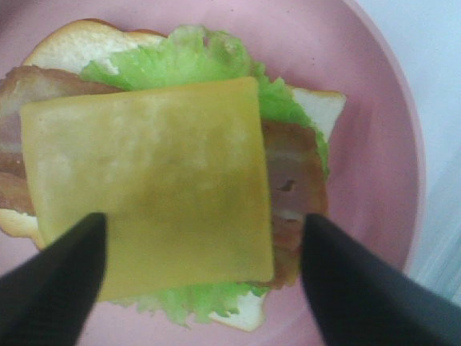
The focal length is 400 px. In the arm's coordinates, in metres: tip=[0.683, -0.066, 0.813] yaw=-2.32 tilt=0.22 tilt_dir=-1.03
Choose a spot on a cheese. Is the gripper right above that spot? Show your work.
Cheese: pixel (168, 160)
Going straight down, the gripper lands at: (202, 227)
Offset right in the image ≈ -0.011 m
Offset up in the image ≈ 0.022 m
Image right, in the arm's axes = (cos(yaw), sin(yaw)) = (cos(-2.32), sin(-2.32)) = (-0.681, -0.732)
Image up, in the arm's axes = (-sin(yaw), cos(yaw)) = (0.732, -0.681)
Move = offset right * image right + offset up * image up = -0.011 * (-0.681, -0.732) + 0.022 * (0.732, -0.681) = (0.024, -0.007) m
Goal = tip + move = (0.683, -0.066) + (0.024, -0.007) = (0.707, -0.073) m
Length of the move = sqrt(0.024^2 + (-0.007)^2) = 0.025 m
Lined up (within 0.02 m)? 0.025 >= 0.02, so no
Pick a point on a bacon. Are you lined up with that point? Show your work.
Bacon: pixel (26, 84)
Going straight down, the gripper lands at: (202, 227)
Offset right in the image ≈ -0.062 m
Offset up in the image ≈ 0.046 m
Image right, in the arm's axes = (cos(yaw), sin(yaw)) = (cos(-2.32), sin(-2.32)) = (-0.681, -0.732)
Image up, in the arm's axes = (-sin(yaw), cos(yaw)) = (0.732, -0.681)
Move = offset right * image right + offset up * image up = -0.062 * (-0.681, -0.732) + 0.046 * (0.732, -0.681) = (0.076, 0.014) m
Goal = tip + move = (0.683, -0.066) + (0.076, 0.014) = (0.759, -0.052) m
Length of the move = sqrt(0.076^2 + 0.014^2) = 0.077 m
Lined up (within 0.02 m)? 0.077 >= 0.02, so no
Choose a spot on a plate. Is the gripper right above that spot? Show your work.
Plate: pixel (298, 22)
Going straight down, the gripper lands at: (202, 227)
Offset right in the image ≈ 0.047 m
Offset up in the image ≈ 0.074 m
Image right, in the arm's axes = (cos(yaw), sin(yaw)) = (cos(-2.32), sin(-2.32)) = (-0.681, -0.732)
Image up, in the arm's axes = (-sin(yaw), cos(yaw)) = (0.732, -0.681)
Move = offset right * image right + offset up * image up = 0.047 * (-0.681, -0.732) + 0.074 * (0.732, -0.681) = (0.022, -0.085) m
Goal = tip + move = (0.683, -0.066) + (0.022, -0.085) = (0.705, -0.151) m
Length of the move = sqrt(0.022^2 + (-0.085)^2) = 0.088 m
Lined up (within 0.02 m)? 0.088 >= 0.02, so no
